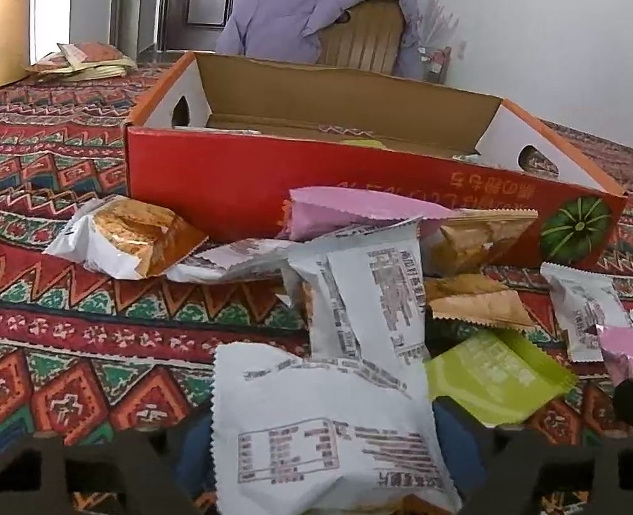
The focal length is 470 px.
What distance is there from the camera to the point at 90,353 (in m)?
0.19

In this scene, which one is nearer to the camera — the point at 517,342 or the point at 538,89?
the point at 517,342

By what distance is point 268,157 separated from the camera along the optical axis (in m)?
0.24

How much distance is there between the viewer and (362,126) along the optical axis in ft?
1.55

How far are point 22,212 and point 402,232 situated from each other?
245 mm

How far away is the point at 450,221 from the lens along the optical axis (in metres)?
0.22

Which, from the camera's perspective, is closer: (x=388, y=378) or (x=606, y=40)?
(x=388, y=378)

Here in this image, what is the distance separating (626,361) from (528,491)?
14.8 centimetres

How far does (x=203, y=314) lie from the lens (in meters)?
0.23

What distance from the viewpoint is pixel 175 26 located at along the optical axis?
13.782 ft

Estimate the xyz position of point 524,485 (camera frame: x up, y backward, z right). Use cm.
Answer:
(-3.9, -6.9, 3.6)

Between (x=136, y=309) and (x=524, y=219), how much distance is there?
20.7 centimetres

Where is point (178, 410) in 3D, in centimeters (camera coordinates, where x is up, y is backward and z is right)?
(-6.0, -17.5, -5.5)

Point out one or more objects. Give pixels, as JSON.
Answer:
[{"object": "red box", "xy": [336, 179]}]

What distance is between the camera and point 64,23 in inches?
87.22

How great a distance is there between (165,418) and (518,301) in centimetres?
16.6

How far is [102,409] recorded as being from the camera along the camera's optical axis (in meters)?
0.17

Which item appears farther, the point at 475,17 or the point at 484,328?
the point at 475,17
